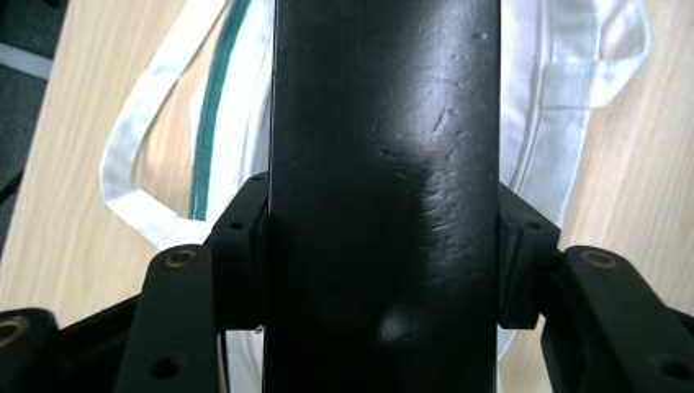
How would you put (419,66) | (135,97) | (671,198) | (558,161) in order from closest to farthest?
1. (419,66)
2. (558,161)
3. (671,198)
4. (135,97)

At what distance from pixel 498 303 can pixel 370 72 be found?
0.060 metres

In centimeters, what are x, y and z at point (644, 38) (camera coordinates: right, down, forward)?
(14.9, -7.9, 17.6)

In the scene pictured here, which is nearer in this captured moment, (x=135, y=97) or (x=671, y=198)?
(x=671, y=198)

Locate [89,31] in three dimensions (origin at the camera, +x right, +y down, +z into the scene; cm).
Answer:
(-24.6, -15.8, 33.8)

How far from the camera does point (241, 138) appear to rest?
200mm

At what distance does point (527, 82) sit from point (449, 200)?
0.173m

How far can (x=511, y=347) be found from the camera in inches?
9.26

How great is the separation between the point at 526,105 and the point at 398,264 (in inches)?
7.17

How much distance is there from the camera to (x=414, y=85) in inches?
3.29

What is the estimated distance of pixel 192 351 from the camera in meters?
0.050

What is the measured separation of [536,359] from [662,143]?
0.158 meters

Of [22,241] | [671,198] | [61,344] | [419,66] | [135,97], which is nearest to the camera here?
[61,344]

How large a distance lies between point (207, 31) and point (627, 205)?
1.114 ft

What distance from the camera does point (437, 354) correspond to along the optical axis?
0.075 m

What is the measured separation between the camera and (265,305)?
0.248 ft

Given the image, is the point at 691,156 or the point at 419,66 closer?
the point at 419,66

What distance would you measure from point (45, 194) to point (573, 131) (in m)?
0.446

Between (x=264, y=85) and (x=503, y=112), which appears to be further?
(x=503, y=112)

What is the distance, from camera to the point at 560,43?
195mm

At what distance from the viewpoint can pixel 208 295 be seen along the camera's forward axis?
0.061m

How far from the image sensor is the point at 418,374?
0.074 m

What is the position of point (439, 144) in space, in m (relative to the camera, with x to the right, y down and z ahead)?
(0.021, -0.012, 0.080)
